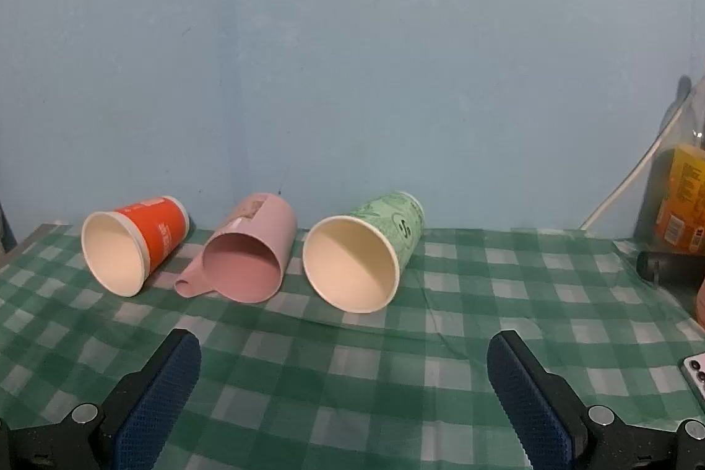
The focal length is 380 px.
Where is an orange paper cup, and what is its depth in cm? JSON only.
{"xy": [131, 231], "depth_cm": 30.6}
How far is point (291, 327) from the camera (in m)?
0.304
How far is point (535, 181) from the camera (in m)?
0.397
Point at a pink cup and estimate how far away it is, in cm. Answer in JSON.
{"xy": [241, 262], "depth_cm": 34.3}
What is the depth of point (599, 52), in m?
0.314
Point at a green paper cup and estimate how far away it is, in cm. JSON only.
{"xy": [354, 256], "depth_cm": 34.4}
